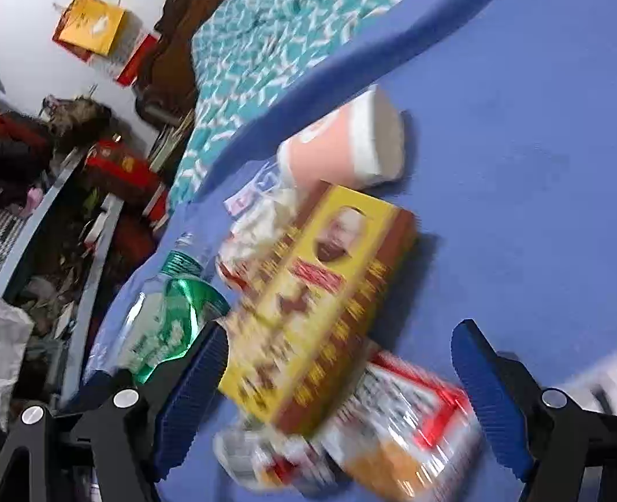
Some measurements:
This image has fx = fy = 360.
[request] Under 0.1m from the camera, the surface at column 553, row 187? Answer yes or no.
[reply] No.
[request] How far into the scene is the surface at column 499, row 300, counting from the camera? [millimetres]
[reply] 133mm.
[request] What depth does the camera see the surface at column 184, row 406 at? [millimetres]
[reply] 82mm.
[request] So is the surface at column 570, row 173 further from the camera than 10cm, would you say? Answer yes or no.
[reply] Yes.
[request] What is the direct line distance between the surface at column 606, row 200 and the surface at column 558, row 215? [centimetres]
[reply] 2.4cm.
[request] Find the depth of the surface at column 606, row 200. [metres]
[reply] 0.110m.
